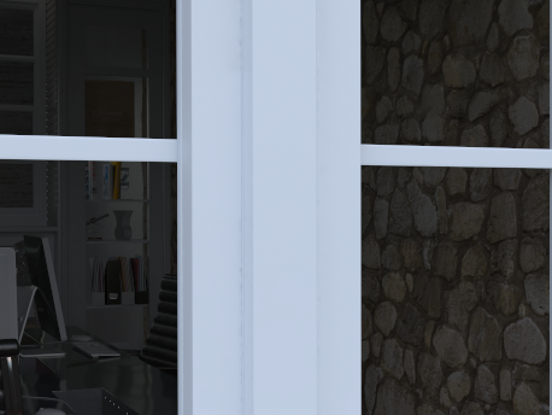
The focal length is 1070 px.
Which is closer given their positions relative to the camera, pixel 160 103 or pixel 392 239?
pixel 392 239

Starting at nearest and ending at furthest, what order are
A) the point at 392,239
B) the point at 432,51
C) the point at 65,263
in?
the point at 432,51, the point at 392,239, the point at 65,263

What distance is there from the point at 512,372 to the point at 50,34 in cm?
442

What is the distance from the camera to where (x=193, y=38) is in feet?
3.49

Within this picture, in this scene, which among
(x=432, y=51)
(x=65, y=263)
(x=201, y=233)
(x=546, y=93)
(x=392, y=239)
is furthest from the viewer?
(x=65, y=263)

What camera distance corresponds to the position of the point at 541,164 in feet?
4.07

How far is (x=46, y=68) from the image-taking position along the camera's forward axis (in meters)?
6.92

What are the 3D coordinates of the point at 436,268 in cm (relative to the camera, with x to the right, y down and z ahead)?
(56, 21, 369)

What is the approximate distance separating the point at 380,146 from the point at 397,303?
2.86m

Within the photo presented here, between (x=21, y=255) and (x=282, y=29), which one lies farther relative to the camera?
(x=21, y=255)

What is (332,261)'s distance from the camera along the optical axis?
1.12 metres

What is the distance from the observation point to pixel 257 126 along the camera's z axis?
1.07m

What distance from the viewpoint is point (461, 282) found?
3516 millimetres

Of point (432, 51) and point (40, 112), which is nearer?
point (432, 51)

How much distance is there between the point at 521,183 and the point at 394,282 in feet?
2.93

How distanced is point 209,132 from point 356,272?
22 cm

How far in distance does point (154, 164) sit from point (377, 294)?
9.81ft

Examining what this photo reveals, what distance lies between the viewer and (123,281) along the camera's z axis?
6.83 metres

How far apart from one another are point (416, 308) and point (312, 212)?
9.17 ft

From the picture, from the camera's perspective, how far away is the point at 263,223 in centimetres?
108

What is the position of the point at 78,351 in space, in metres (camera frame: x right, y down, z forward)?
(-0.81, 0.60, 4.55)

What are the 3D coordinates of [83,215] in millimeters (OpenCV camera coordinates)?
(-1155, 49, 6658)

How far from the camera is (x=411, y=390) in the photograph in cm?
386
